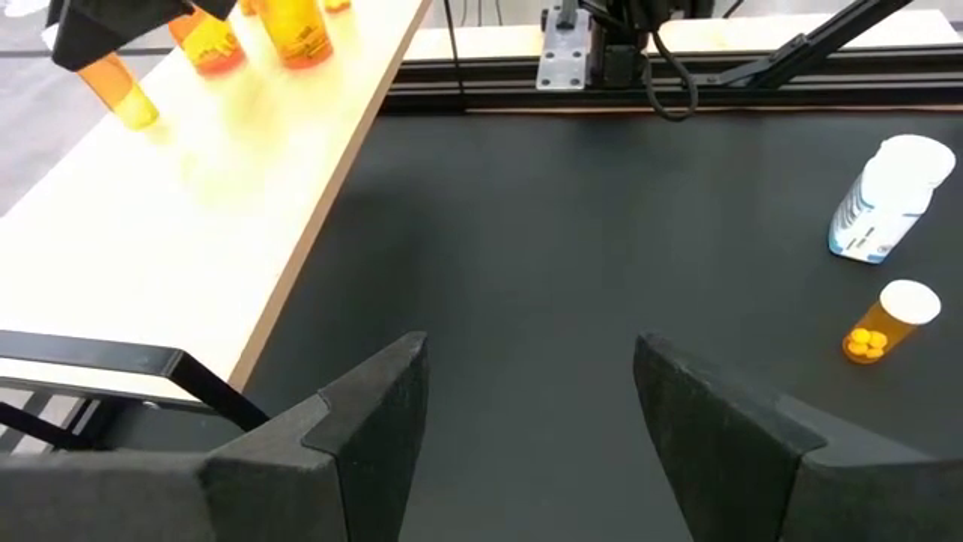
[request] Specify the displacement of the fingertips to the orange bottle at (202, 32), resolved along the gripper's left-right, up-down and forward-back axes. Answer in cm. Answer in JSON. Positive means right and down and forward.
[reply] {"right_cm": -20.9, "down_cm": -10.1, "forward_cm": 27.8}
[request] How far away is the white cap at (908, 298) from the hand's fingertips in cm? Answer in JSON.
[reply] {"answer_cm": 28.6}
